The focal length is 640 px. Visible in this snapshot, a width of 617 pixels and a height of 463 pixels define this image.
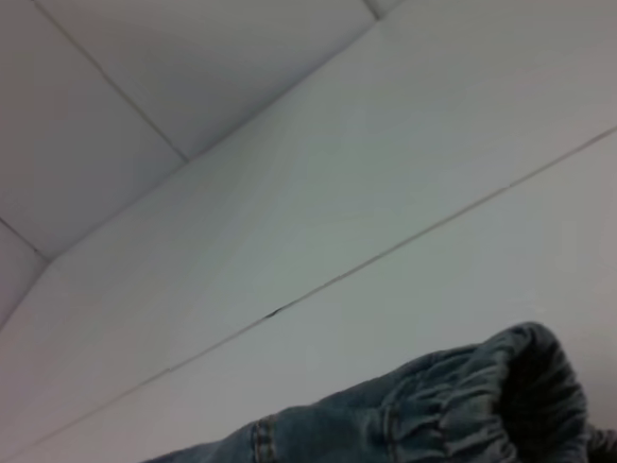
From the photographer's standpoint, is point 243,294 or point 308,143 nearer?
point 243,294

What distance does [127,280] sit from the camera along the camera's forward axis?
827 millimetres

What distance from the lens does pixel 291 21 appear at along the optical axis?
915mm

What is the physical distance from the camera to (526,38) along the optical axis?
0.556 meters

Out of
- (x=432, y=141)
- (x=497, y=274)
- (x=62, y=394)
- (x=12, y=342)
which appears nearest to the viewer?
(x=497, y=274)

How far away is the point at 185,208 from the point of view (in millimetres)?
895

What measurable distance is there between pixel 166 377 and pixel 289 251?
0.482 feet

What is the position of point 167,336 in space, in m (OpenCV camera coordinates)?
(-0.132, 0.098, 0.600)

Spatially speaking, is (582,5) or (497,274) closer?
(497,274)

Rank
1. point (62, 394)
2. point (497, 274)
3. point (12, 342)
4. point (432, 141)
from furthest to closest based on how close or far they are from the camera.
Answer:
1. point (12, 342)
2. point (62, 394)
3. point (432, 141)
4. point (497, 274)

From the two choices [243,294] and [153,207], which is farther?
[153,207]

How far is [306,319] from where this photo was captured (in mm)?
446

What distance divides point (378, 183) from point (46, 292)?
29.83 inches

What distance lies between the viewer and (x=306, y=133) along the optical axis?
30.75 inches

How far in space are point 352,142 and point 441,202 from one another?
0.225 meters

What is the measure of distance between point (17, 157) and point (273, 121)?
0.461m

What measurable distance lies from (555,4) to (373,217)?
260 mm

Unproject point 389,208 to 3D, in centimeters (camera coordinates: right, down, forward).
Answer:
(6.1, -1.7, 48.7)

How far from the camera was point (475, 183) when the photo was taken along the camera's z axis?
16.93 inches

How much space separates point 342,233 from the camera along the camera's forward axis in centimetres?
50.9

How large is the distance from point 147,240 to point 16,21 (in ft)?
1.263

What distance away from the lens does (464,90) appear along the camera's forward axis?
1.834 ft

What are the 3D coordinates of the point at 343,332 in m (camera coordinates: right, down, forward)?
(0.022, 0.064, 0.401)
